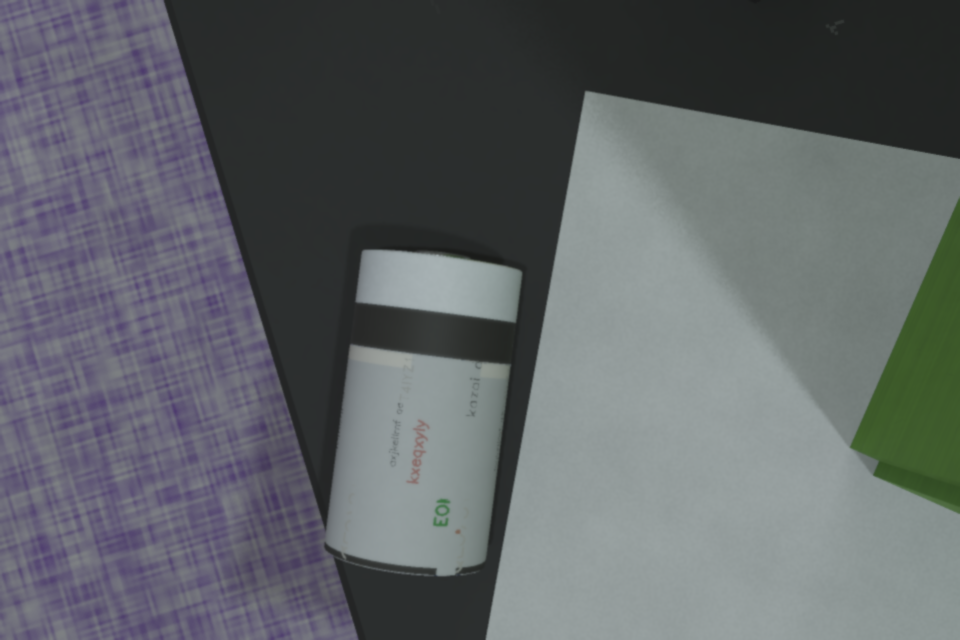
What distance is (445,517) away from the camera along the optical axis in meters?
0.210

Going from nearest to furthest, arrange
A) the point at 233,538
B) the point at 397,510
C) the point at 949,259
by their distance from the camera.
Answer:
the point at 397,510
the point at 949,259
the point at 233,538

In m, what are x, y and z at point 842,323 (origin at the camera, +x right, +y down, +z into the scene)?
(0.079, 0.001, 0.241)

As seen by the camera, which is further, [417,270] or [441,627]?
[441,627]

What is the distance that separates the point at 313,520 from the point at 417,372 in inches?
29.86

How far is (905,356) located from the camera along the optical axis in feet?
0.762

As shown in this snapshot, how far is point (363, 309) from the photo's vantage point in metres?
0.216

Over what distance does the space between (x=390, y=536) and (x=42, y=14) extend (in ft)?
2.862

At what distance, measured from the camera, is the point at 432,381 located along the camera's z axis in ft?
0.685

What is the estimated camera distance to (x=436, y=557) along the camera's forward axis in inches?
8.26

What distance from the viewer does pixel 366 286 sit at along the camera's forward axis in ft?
0.710

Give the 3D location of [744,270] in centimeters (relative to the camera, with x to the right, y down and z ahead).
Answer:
(5.8, -1.1, 24.1)

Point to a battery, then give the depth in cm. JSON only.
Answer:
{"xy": [422, 412], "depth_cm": 20.9}

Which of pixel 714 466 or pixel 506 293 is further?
pixel 714 466

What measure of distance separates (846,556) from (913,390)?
43mm

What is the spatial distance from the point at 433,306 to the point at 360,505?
41 mm

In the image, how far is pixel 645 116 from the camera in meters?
0.242

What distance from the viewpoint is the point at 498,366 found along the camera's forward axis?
21.7cm
